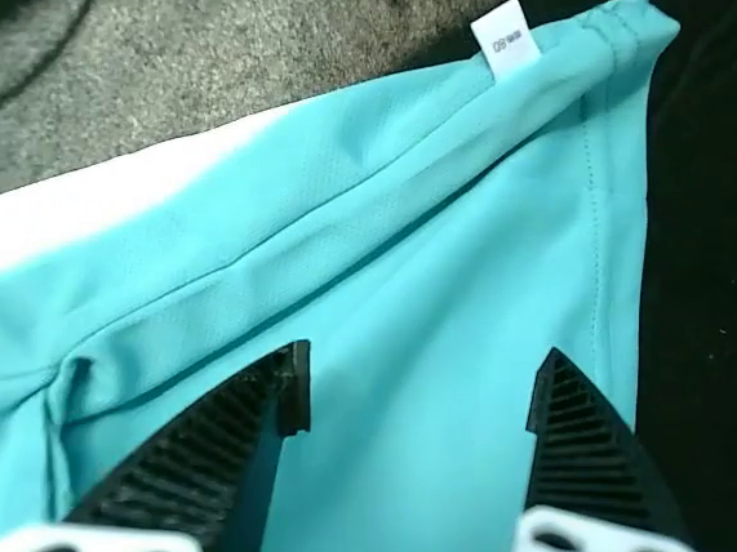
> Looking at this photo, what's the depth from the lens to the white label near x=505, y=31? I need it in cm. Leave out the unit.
15.6
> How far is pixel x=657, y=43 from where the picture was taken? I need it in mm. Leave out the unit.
160
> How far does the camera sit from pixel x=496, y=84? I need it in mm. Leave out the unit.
155
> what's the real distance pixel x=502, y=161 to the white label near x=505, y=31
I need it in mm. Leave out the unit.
35
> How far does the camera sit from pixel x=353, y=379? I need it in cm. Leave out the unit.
14.8
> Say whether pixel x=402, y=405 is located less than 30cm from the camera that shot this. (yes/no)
yes
